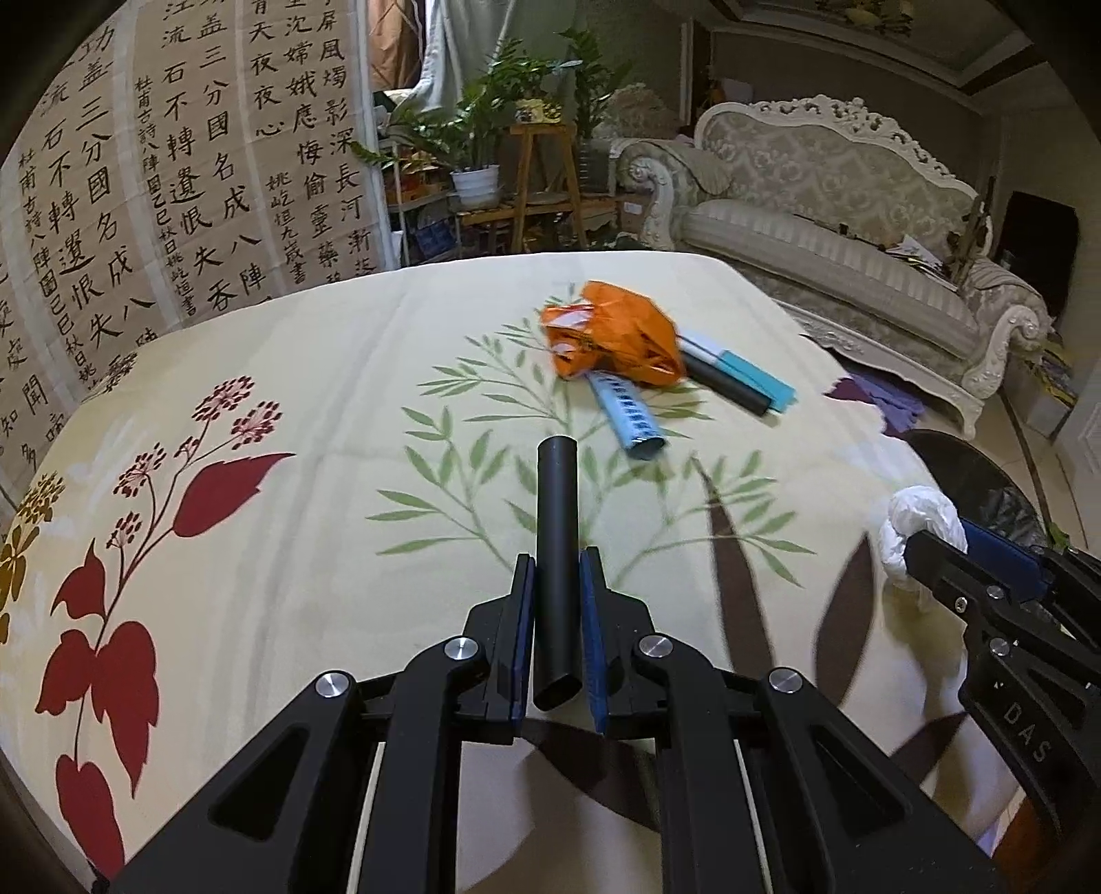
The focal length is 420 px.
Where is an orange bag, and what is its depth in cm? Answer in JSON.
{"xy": [617, 333], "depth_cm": 20.5}
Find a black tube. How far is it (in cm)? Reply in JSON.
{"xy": [556, 535], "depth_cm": 12.9}
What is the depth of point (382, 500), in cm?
17.4
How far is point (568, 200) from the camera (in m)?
1.20
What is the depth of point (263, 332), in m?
0.31
